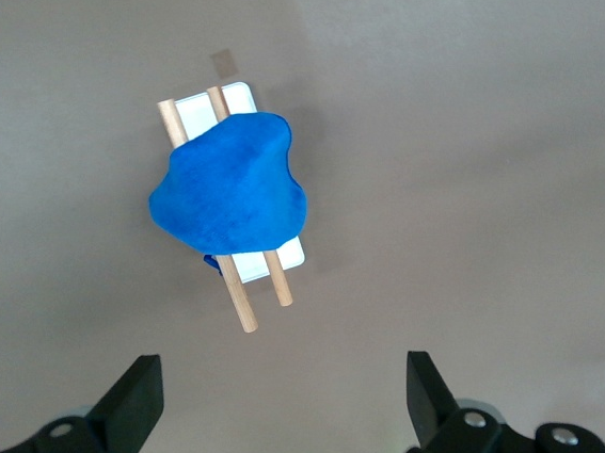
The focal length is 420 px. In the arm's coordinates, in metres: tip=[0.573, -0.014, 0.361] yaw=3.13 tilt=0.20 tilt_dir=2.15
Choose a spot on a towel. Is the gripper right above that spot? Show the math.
Towel: at (233, 192)
Going straight down, the gripper lands at: (272, 201)
Error right in the image ~ -0.035 m
Error up in the image ~ 0.018 m
Image right, in the arm's axes = (cos(yaw), sin(yaw)) = (cos(3.13), sin(3.13)) = (-1.000, 0.012)
Image up, in the arm's axes = (-sin(yaw), cos(yaw)) = (-0.012, -1.000)
Move = error right * image right + error up * image up = -0.035 * (-1.000, 0.012) + 0.018 * (-0.012, -1.000) = (0.035, -0.018) m
Target = tip + move = (0.573, -0.014) + (0.035, -0.018) = (0.608, -0.032) m
Length of the move = sqrt(0.035**2 + (-0.018)**2) = 0.039 m
Lined up (within 0.02 m)? 0.039 >= 0.02, so no
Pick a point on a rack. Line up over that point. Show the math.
Rack: at (237, 293)
Going straight down, the gripper lands at: (272, 201)
Error right in the image ~ -0.038 m
Error up in the image ~ -0.086 m
Image right, in the arm's axes = (cos(yaw), sin(yaw)) = (cos(3.13), sin(3.13)) = (-1.000, 0.012)
Image up, in the arm's axes = (-sin(yaw), cos(yaw)) = (-0.012, -1.000)
Move = error right * image right + error up * image up = -0.038 * (-1.000, 0.012) + (-0.086) * (-0.012, -1.000) = (0.039, 0.086) m
Target = tip + move = (0.573, -0.014) + (0.039, 0.086) = (0.612, 0.072) m
Length of the move = sqrt(0.039**2 + 0.086**2) = 0.094 m
Lined up to begin with (within 0.02 m)? 0.094 >= 0.02, so no
